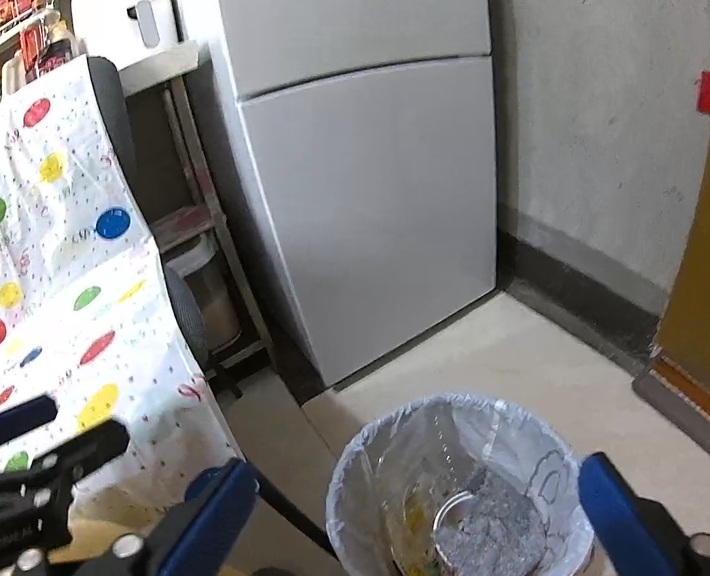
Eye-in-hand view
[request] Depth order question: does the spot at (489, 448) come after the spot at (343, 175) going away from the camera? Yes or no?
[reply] No.
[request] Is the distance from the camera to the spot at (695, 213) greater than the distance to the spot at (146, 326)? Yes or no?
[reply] Yes.
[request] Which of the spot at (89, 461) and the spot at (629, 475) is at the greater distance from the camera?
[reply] The spot at (629, 475).
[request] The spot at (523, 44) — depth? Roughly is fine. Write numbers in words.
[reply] Seventy centimetres.
